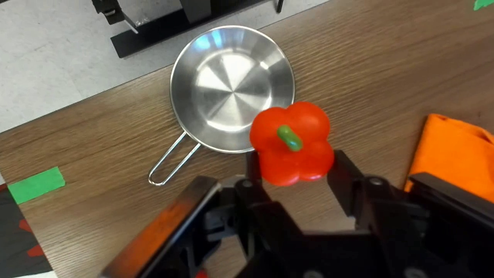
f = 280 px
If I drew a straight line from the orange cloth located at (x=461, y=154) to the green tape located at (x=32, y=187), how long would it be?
51.3 centimetres

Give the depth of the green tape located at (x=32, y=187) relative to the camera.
32.6 centimetres

